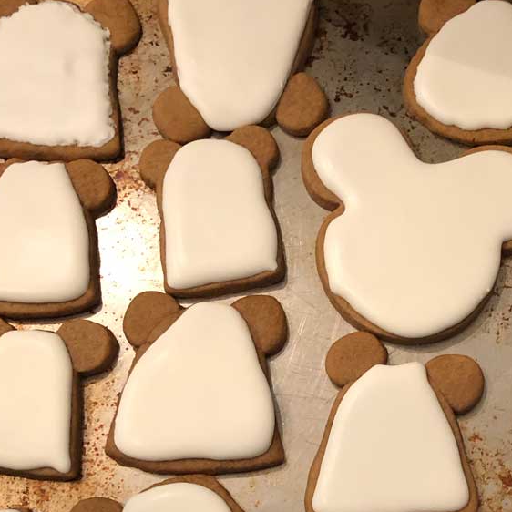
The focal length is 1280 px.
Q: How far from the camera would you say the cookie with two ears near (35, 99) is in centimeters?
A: 57.8cm.
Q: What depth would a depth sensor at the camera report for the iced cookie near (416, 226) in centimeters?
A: 55.5cm.
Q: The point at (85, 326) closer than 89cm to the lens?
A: Yes.
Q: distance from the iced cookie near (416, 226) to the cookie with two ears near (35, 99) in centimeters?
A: 18.2cm.
